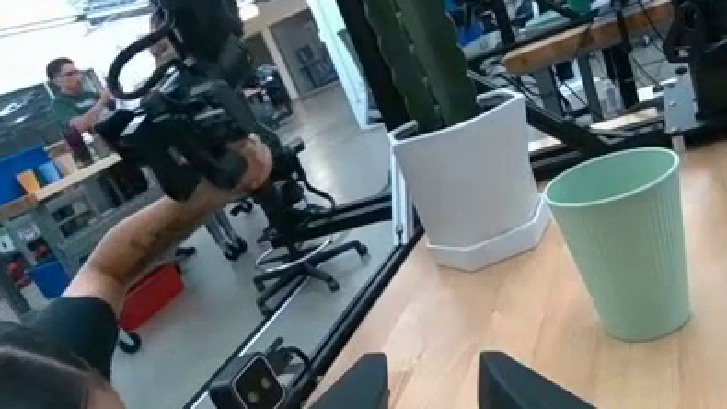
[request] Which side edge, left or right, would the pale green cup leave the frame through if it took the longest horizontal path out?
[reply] left
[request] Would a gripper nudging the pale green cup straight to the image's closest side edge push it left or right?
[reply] right
